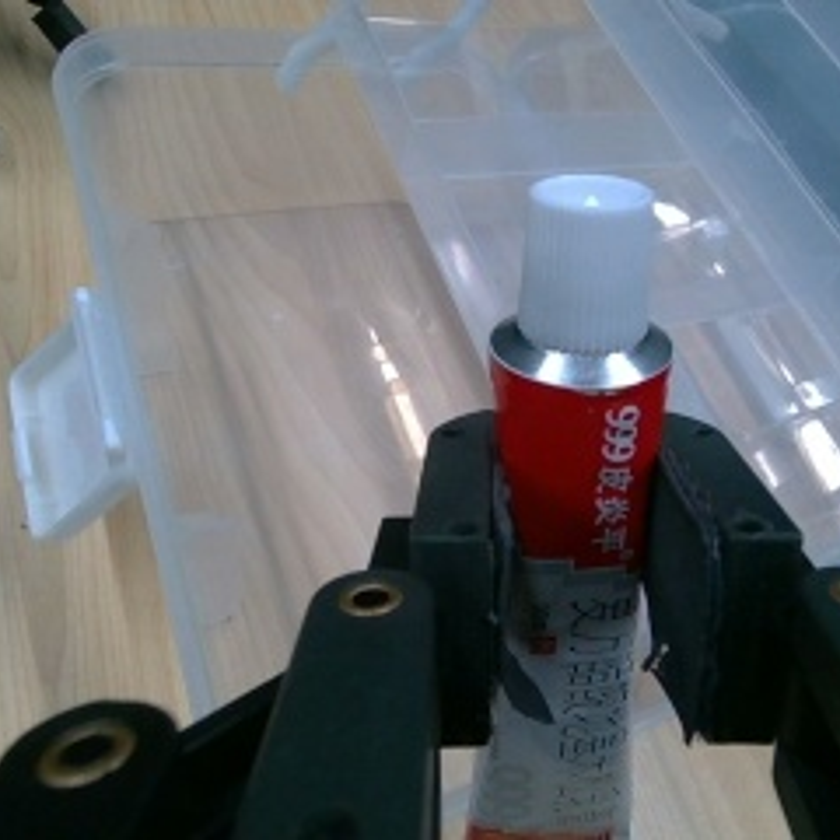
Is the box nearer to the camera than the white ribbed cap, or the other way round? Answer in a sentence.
Measured from the camera, the closer of the white ribbed cap and the box is the white ribbed cap.

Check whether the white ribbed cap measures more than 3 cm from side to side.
no

